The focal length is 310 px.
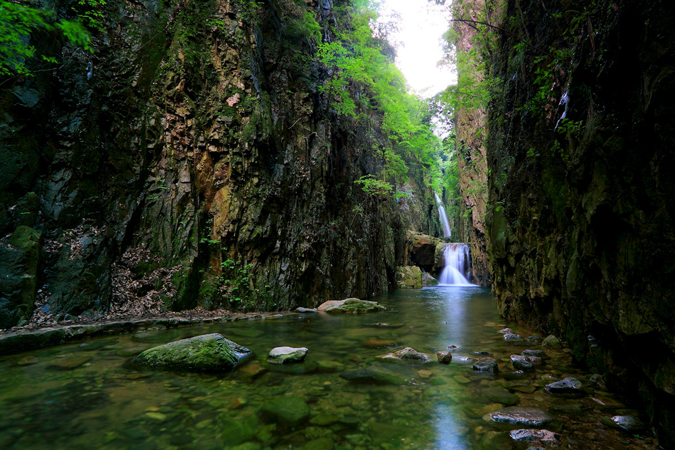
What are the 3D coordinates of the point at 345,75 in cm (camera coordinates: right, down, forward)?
(37, -669, 1368)

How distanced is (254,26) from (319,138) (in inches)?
174

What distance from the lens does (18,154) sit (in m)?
6.20

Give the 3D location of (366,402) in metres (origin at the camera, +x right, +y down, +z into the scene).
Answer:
(0.30, 1.79, 3.08)

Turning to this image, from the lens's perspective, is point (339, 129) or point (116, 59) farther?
point (339, 129)

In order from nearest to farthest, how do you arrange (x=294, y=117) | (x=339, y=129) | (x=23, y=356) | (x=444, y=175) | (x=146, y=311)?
(x=23, y=356) < (x=146, y=311) < (x=294, y=117) < (x=339, y=129) < (x=444, y=175)

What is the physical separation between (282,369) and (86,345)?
3.68m

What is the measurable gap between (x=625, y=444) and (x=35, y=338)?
24.8 feet

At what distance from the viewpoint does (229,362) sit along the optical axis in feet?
13.7

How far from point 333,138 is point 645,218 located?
12894 mm

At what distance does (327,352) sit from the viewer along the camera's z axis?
5.04 metres

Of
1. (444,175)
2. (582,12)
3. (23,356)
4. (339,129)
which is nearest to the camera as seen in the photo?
(582,12)

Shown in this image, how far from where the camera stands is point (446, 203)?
3534cm

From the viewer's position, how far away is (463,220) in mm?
25438

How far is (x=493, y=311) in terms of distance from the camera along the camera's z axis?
32.6ft

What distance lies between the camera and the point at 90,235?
7.11 meters

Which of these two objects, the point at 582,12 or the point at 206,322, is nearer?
the point at 582,12

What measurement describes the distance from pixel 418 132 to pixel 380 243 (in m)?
13.3

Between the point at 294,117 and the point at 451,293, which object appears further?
the point at 451,293

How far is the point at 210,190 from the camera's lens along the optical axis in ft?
30.2

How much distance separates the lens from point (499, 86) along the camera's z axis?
778cm

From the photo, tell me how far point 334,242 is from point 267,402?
9869mm

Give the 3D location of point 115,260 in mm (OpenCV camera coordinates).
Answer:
(-5436, 862, 7465)
